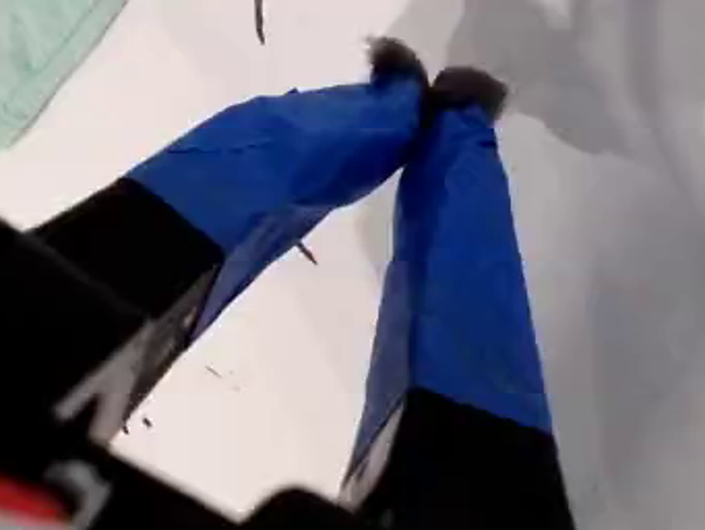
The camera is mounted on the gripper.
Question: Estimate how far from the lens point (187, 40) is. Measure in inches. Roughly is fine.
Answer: 9 in

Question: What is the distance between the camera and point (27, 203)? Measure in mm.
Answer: 296 mm

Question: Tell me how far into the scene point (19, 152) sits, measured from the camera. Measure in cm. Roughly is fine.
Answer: 29 cm

